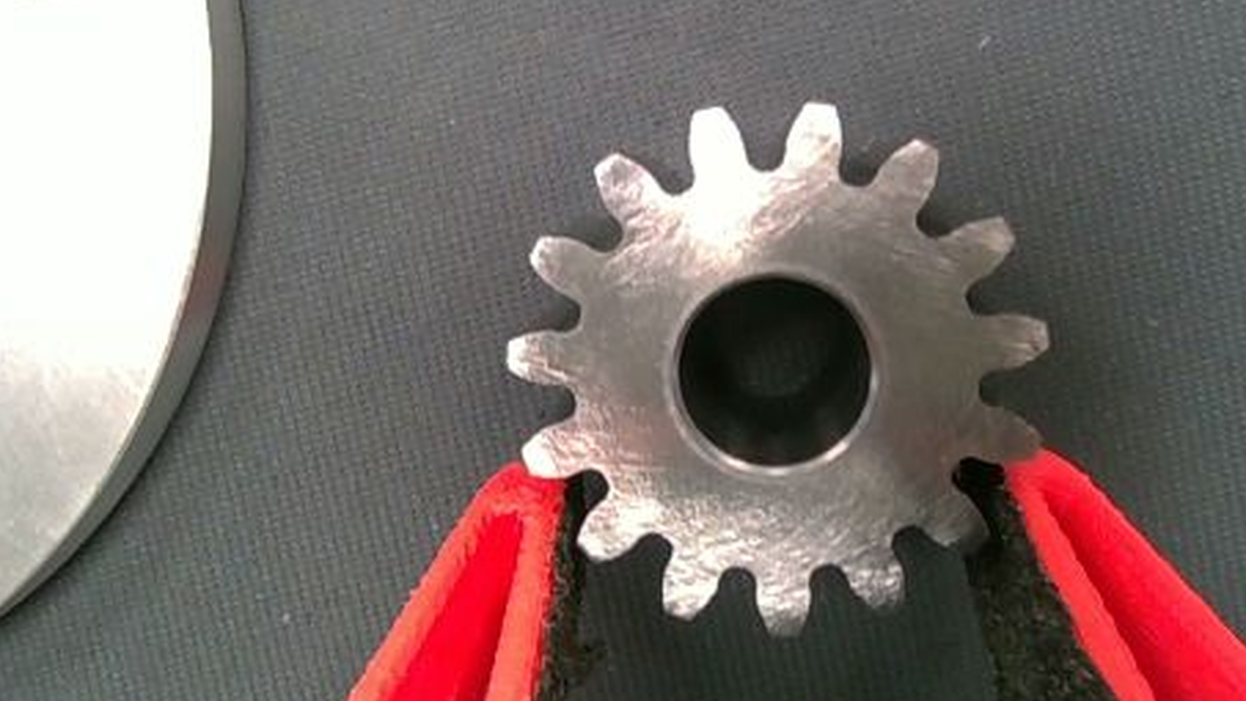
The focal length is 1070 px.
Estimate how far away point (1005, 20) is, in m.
0.102
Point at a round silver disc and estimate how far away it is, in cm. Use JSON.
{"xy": [17, 155], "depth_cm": 10.0}
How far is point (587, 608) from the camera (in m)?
0.107
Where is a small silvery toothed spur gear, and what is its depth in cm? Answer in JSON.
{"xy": [779, 518], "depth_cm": 8.3}
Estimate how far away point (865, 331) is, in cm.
8.4
